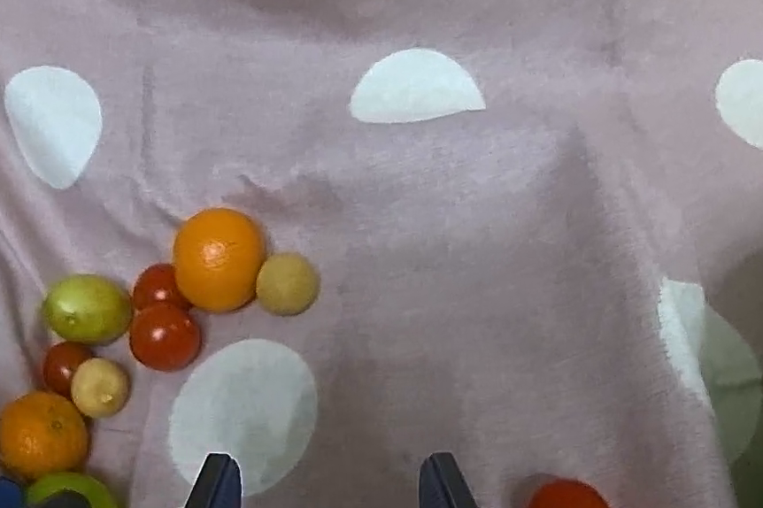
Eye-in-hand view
<question>In standard image pixel coordinates, would the check x(the yellow-green fruit at (x=286, y=285)) < x(the green fruit at (x=89, y=309)) pass?
A. yes B. no</question>
<answer>B.</answer>
<question>Which side of the yellow-green fruit at (x=286, y=285), right or left in the camera view, faces away from the green fruit at (x=89, y=309)?
A. left B. right</question>
<answer>B.</answer>
